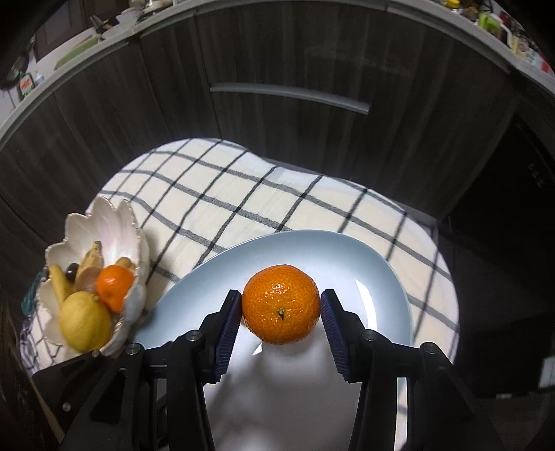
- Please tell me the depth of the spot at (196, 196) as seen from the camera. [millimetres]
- around 270mm
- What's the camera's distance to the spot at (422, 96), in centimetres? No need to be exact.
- around 39cm
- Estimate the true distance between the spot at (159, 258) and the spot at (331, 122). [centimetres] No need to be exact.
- around 63cm
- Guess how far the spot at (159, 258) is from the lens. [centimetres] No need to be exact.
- around 23cm
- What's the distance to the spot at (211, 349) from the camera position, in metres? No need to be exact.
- around 0.07m
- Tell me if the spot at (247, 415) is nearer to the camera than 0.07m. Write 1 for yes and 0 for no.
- 0
